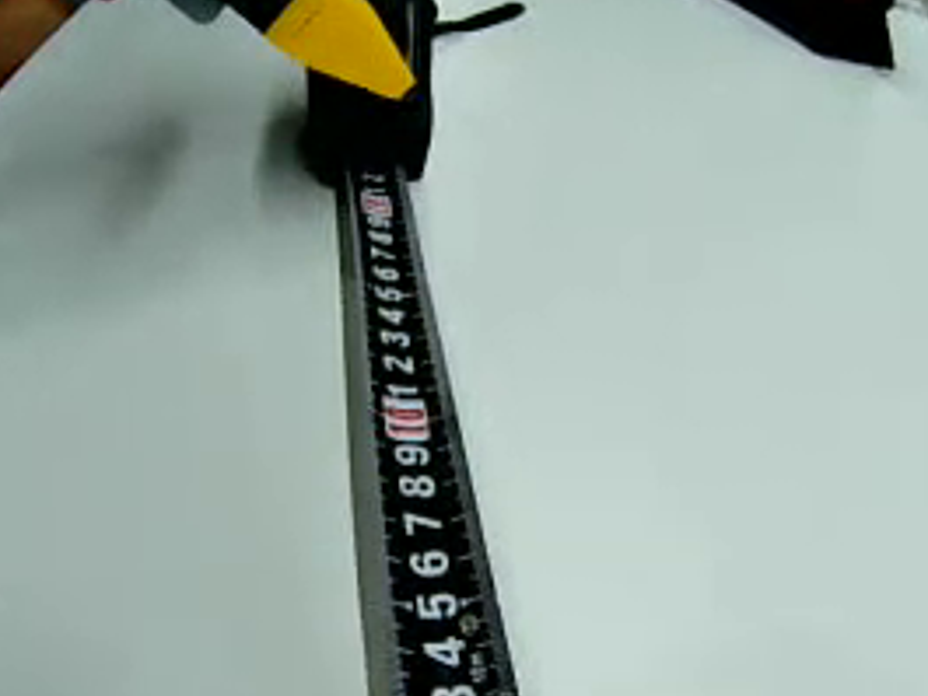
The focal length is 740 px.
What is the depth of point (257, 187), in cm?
26.0
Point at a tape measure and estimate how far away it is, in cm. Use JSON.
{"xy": [446, 683], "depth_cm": 13.3}
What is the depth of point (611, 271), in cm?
23.7
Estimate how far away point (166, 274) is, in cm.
22.4
